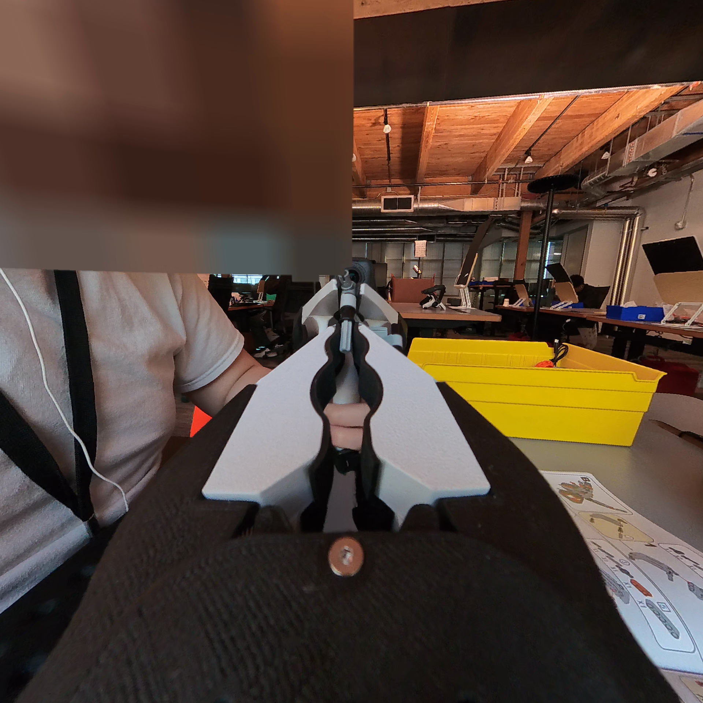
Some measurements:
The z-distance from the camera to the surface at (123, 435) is 0.25m.
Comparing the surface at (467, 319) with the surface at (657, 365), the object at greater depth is the surface at (657, 365).
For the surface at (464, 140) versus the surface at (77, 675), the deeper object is the surface at (464, 140).
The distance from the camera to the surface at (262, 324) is 3.62m.
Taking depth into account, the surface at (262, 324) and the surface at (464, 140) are 4.42m apart.
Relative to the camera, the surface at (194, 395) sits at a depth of 0.40m.
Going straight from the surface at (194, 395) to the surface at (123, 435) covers 0.15m.
